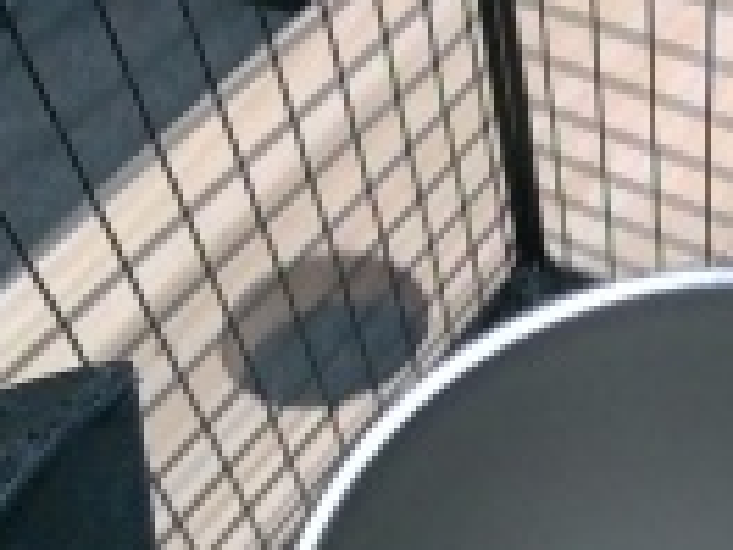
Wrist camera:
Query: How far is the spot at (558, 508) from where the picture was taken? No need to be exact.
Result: 0.14 metres.
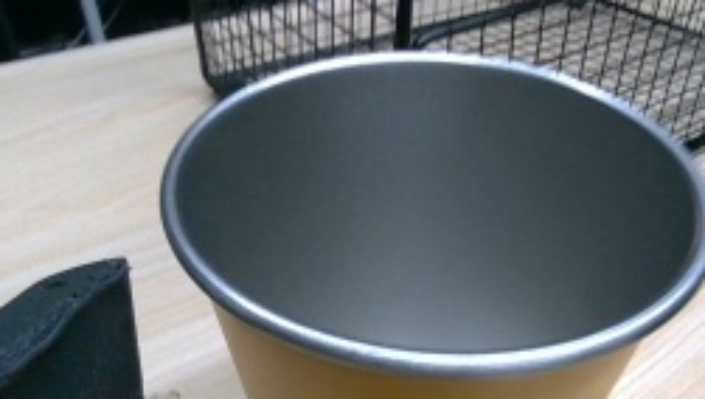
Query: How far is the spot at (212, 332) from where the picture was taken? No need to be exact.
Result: 0.22 metres.
